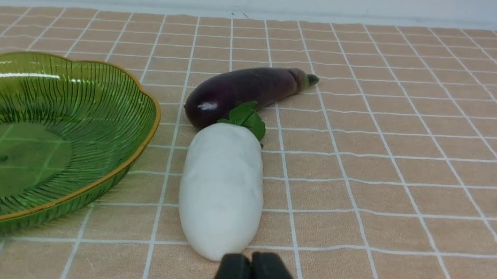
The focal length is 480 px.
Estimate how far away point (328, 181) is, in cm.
39.0
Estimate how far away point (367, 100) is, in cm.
50.7
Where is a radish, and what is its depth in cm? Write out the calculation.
Location: (221, 182)
Endpoints: (180, 179), (262, 182)
Size in the image = √((262 − 180)² + (182 − 179)²) = 82 px
Actual size ≈ 5.5 cm
Distance from the camera = focal length × actual size ÷ size in the image = 480 × 5.5 ÷ 82 = 32.2 cm
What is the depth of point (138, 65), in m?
0.558
